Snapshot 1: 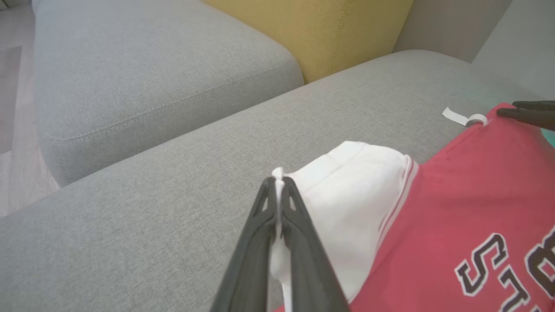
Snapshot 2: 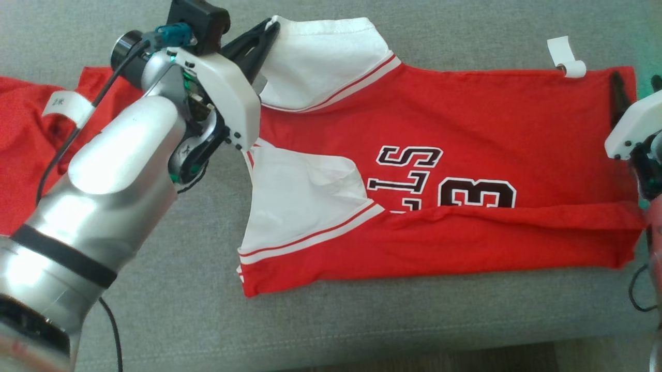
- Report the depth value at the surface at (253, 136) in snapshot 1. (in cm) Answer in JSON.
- {"result_cm": 26.9}
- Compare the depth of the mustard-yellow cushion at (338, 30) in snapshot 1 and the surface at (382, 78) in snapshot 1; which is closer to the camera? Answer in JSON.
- {"result": "surface at (382, 78) in snapshot 1"}
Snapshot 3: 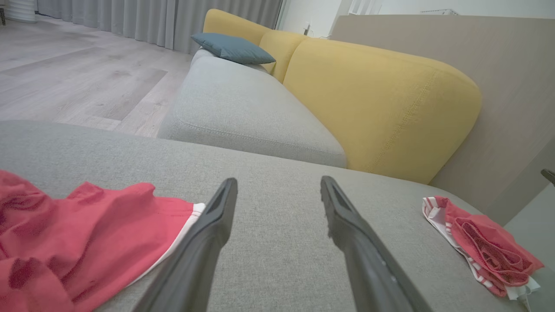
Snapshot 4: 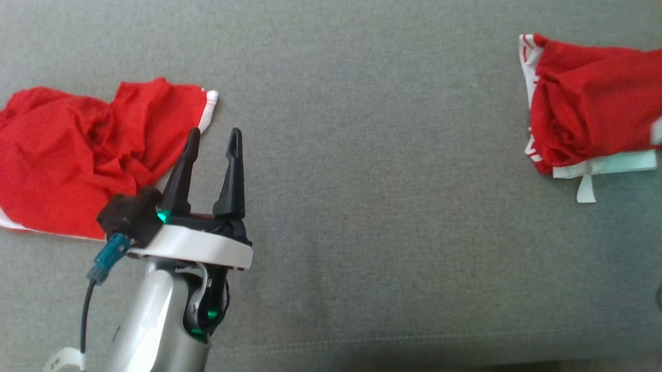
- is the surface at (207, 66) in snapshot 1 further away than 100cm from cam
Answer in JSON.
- {"result": false}
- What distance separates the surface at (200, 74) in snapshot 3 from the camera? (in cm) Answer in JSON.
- {"result_cm": 85.3}
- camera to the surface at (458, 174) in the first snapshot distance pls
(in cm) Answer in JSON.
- {"result_cm": 21.2}
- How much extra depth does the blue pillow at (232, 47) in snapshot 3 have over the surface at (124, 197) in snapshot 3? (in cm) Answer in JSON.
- {"result_cm": 127.7}
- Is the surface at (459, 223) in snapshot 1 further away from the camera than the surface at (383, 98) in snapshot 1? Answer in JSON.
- {"result": false}
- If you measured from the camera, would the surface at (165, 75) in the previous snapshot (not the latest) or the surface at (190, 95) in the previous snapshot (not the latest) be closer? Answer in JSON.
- {"result": "surface at (190, 95) in the previous snapshot (not the latest)"}
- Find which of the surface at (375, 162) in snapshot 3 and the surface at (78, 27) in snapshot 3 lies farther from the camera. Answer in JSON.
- {"result": "surface at (78, 27) in snapshot 3"}
